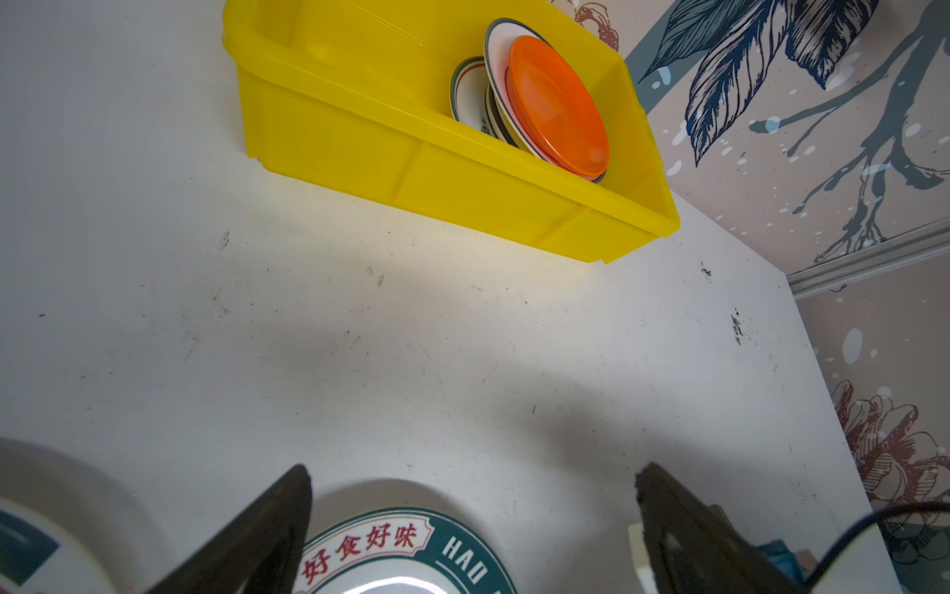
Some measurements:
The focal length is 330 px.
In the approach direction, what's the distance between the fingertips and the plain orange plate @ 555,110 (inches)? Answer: ~13.1 inches
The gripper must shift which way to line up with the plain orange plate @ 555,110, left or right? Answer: right
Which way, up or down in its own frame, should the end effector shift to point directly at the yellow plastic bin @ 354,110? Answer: up
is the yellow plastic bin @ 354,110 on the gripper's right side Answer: no
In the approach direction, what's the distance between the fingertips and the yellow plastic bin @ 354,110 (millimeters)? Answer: ~145 millimeters
